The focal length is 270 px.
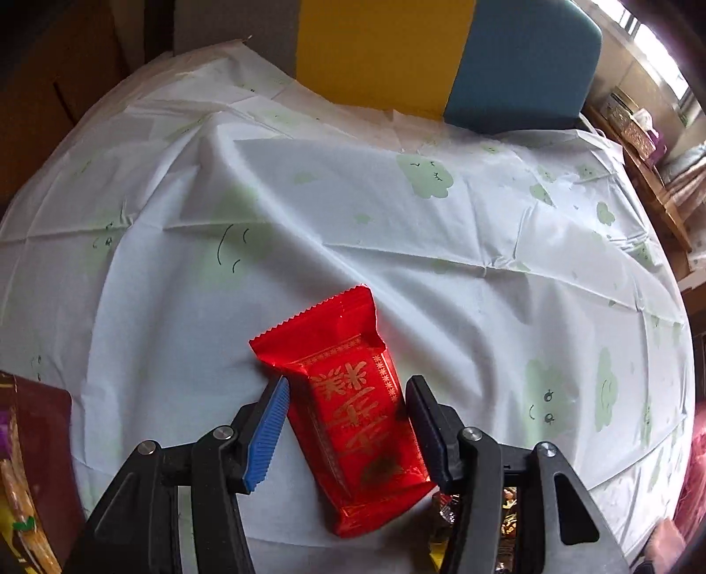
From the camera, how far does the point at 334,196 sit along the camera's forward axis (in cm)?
16.3

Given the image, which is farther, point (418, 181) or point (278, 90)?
point (278, 90)

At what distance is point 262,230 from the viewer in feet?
0.47

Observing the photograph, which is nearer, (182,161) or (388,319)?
(388,319)

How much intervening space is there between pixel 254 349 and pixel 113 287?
0.366ft

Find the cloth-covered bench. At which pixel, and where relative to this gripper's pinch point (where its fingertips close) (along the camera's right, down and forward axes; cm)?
(486,265), offset (9.0, -6.2, 2.7)

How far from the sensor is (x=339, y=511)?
0.10 m

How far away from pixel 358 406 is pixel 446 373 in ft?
0.18

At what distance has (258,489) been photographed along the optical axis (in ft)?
0.35

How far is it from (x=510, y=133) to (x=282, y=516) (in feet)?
2.58

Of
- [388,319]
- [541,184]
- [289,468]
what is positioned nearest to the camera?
[289,468]

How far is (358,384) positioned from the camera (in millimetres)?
113

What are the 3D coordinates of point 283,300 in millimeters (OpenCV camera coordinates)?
(-32, -4, 135)

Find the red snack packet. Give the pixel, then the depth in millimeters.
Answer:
(349,420), 109 millimeters

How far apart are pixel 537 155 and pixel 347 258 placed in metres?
0.62

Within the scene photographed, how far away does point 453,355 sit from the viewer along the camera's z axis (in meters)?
0.14

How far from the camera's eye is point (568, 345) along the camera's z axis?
0.477ft

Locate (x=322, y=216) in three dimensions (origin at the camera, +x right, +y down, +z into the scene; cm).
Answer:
(-1.5, -5.5, 15.6)

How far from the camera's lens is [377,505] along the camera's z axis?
0.10m
